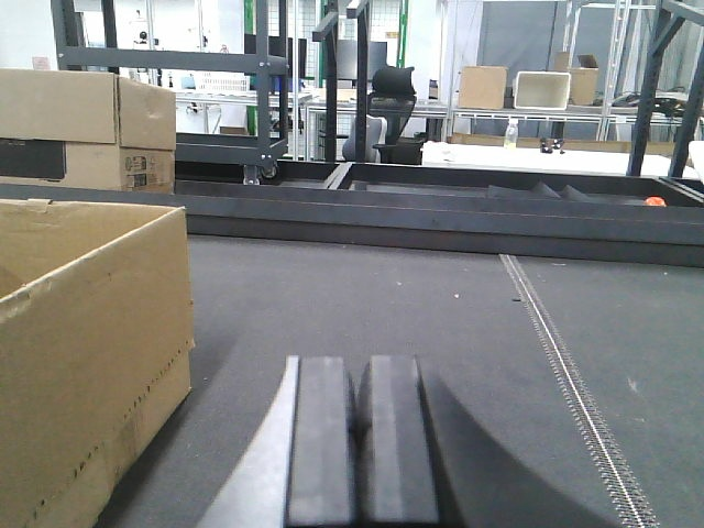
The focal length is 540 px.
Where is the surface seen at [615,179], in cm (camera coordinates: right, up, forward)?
(89.6, 22.8, 186.4)

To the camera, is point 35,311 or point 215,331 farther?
point 215,331

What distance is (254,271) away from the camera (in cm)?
88.7

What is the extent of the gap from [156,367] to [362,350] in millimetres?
256

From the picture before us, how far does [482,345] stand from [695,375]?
0.24 m

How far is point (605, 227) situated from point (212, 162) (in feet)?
3.95

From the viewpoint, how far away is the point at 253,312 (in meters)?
0.74

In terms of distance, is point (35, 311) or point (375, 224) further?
point (375, 224)

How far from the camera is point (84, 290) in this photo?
14.18 inches

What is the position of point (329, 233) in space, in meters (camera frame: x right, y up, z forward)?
(-0.042, 0.025, 1.027)

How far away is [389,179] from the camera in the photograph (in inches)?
75.28

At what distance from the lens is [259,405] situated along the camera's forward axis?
1.791 ft

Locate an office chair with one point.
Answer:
(385,103)

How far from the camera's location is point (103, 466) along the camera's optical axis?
403mm

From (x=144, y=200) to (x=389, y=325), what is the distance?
603mm

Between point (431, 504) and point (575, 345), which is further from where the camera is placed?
point (575, 345)

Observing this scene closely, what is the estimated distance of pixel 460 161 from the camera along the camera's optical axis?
230.7 cm

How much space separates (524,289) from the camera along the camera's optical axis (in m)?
0.85
